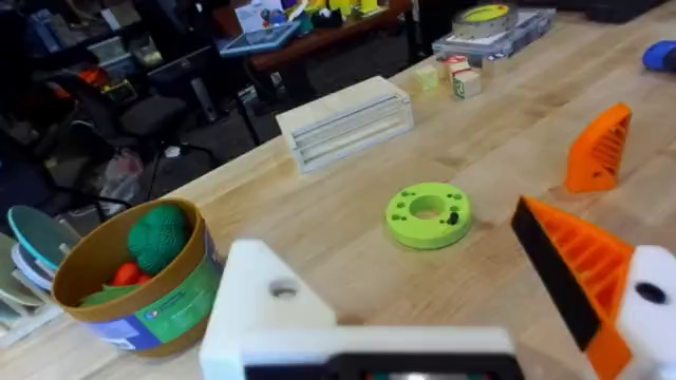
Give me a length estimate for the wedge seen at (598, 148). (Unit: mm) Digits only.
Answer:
83
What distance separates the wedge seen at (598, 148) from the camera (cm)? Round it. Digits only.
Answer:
36
